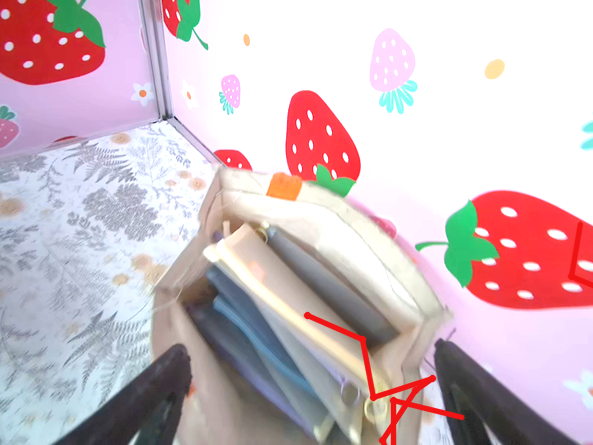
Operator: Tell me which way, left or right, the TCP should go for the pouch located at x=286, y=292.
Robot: left
